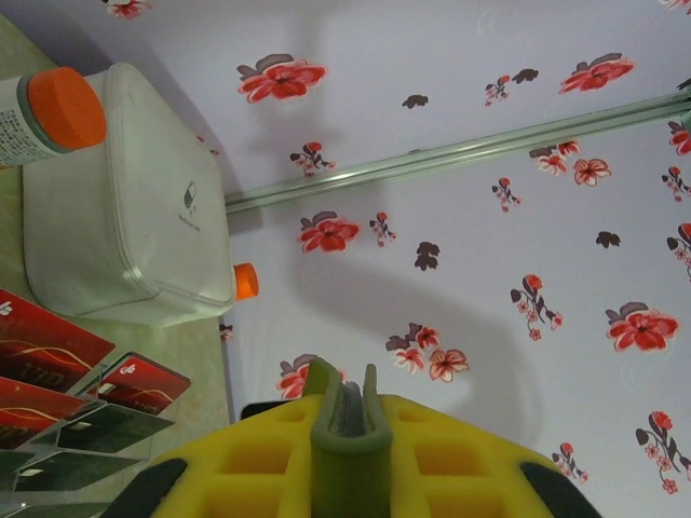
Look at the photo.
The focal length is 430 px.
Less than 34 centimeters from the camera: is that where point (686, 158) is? no
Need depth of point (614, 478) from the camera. That's 0.663 meters.
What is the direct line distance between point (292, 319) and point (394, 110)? Straight line: 0.409 meters.
